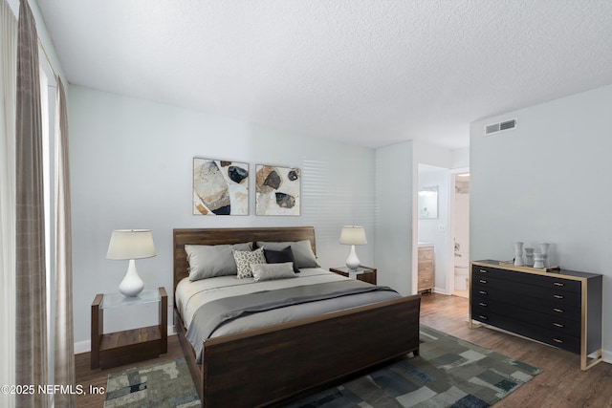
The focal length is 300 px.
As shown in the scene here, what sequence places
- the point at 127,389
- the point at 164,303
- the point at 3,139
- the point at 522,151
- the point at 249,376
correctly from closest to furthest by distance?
the point at 3,139
the point at 249,376
the point at 127,389
the point at 164,303
the point at 522,151

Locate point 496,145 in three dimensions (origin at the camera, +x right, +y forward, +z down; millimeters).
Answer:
(2336, 3668, -714)

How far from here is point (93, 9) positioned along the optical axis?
6.12 ft

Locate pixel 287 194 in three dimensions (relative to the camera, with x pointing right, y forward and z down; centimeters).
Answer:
(-27, 431, -14)

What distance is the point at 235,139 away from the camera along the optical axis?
154 inches

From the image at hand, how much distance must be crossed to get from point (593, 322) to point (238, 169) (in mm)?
4004

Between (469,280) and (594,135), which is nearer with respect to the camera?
(594,135)

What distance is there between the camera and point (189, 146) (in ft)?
11.7

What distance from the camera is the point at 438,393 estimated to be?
2277 mm

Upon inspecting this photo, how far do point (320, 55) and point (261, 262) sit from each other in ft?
7.16

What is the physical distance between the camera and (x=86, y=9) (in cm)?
187

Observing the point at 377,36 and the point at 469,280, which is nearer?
the point at 377,36

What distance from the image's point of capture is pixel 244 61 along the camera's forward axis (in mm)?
2449

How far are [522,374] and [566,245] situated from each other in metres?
1.43

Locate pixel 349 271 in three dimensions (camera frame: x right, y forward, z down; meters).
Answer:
(0.62, 4.24, 0.96)

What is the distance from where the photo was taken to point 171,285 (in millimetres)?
3400

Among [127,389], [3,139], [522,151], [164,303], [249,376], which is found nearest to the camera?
[3,139]

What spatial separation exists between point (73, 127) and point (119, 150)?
430mm

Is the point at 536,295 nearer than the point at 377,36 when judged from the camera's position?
No

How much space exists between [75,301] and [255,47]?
2932mm

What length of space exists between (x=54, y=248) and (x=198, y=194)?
5.15ft

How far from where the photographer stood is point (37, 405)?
45.9 inches

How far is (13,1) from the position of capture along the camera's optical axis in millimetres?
1406
